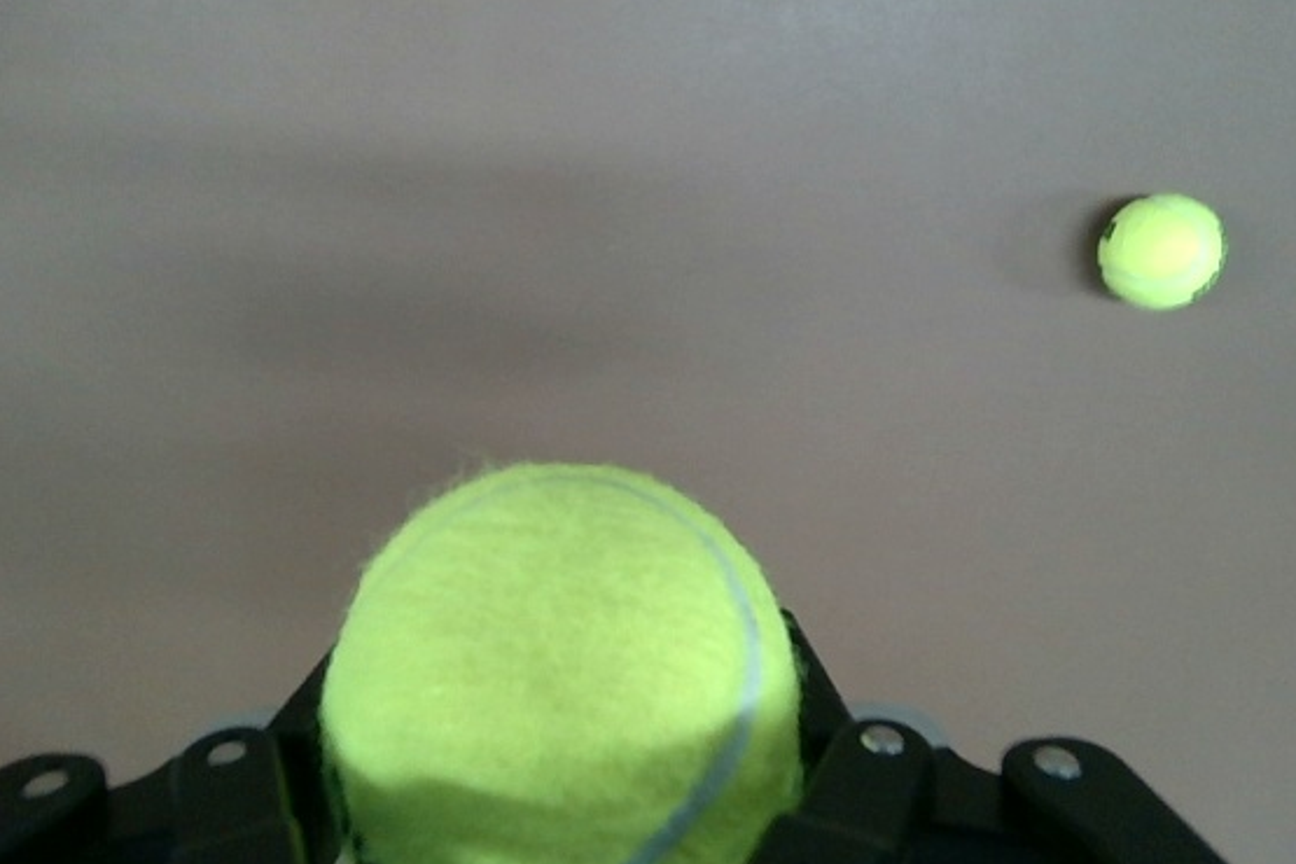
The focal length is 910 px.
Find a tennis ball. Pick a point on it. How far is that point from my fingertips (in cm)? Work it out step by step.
Where the fingertips would meet: pixel (577, 643), depth: about 16.4 cm
Tennis ball: pixel (566, 694), depth: about 11.0 cm
Forward = object depth - fingertip depth = 11.0 - 16.4 = -5.4 cm
Right of the fingertips: about 0.2 cm
Down from the fingertips: about -1.3 cm
Total distance = sqrt(forward^2 + right^2 + down^2) = sqrt((-5.4)^2 + 0.2^2 + (-1.3)^2) = 5.6 cm
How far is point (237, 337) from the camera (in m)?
0.613
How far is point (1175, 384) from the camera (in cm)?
59.3
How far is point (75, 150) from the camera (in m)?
0.584
